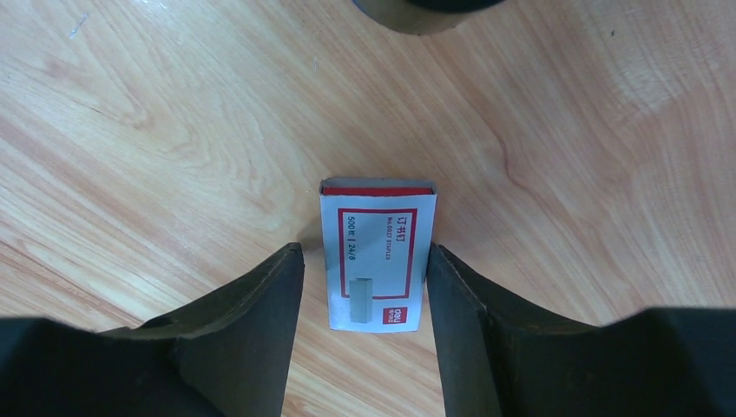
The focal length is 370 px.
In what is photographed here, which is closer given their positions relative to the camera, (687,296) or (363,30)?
(363,30)

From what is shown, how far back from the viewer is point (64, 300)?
0.583 ft

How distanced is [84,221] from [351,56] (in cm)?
12.8

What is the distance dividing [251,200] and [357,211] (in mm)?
42

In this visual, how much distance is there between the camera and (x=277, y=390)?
106 millimetres

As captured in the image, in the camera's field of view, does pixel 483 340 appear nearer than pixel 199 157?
Yes

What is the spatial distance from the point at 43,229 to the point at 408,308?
15.5 cm

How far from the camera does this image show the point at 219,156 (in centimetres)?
13.1

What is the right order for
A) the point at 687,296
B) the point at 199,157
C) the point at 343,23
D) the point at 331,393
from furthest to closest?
the point at 331,393
the point at 687,296
the point at 199,157
the point at 343,23

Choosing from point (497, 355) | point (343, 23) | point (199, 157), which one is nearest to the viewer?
point (497, 355)

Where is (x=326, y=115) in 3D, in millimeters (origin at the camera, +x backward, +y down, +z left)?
(-120, -29, 12)

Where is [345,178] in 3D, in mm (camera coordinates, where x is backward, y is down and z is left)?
(-133, -10, 7)

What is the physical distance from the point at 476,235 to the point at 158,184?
0.12 meters

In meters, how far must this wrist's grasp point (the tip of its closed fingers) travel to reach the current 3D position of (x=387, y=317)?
0.03

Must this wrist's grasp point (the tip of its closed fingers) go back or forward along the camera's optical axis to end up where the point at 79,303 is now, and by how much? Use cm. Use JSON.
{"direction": "forward", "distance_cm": 3.0}

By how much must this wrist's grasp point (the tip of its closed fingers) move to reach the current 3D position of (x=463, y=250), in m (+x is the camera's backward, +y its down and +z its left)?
(-0.001, 0.000, -0.046)

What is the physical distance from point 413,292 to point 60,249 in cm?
15.2

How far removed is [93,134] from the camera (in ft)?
0.42

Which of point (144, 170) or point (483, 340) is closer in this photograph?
point (483, 340)

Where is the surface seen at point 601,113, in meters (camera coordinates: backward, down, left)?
(-0.116, -0.029, -0.075)

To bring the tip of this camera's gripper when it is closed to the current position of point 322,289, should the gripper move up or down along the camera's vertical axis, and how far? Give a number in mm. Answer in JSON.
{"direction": "down", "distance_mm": 19}

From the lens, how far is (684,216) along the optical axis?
0.14 metres

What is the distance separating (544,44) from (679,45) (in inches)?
1.47

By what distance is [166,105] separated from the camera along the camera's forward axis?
12.1 cm

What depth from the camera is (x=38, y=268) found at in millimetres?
167

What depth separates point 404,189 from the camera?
13.0cm

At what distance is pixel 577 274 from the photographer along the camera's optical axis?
0.15m
